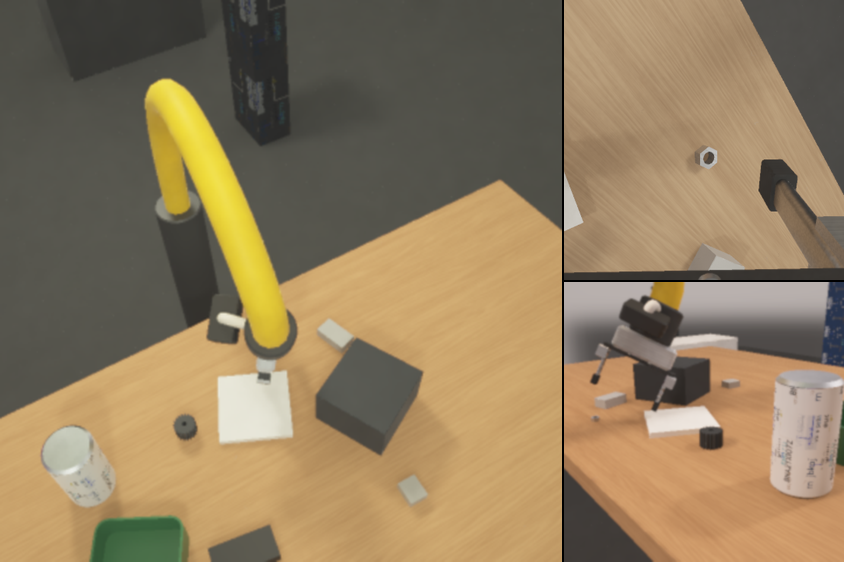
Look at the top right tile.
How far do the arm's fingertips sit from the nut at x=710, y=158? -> Around 7.0 centimetres.
